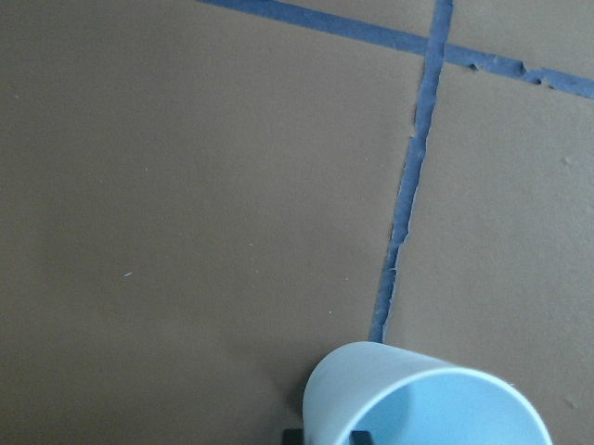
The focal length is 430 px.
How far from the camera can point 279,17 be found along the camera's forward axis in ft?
0.711

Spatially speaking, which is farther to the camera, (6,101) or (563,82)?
(563,82)

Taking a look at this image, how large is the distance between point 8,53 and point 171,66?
0.077 metres

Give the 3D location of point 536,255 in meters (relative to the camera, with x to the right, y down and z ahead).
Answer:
(0.124, 0.016, 0.223)

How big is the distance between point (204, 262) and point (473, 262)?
136 millimetres

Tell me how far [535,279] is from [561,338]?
34mm

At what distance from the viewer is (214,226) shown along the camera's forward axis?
0.211 m

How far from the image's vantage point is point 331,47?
21.8 centimetres

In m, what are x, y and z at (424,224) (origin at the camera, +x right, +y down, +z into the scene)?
(0.065, 0.000, 0.219)

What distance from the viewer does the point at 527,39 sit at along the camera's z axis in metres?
0.226

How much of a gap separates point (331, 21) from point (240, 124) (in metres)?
0.070

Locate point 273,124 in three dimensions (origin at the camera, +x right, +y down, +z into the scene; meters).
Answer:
(-0.012, -0.050, 0.215)

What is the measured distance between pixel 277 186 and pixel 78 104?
104 millimetres

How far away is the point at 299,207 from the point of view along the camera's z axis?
0.215 m

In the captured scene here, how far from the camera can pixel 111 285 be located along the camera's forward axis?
0.679 feet

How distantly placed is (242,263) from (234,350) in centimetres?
4.2

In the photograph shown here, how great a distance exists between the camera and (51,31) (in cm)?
20.8

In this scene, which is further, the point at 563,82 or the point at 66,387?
the point at 563,82

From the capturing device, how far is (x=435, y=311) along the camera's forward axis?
21.8cm

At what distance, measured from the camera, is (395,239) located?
218 millimetres
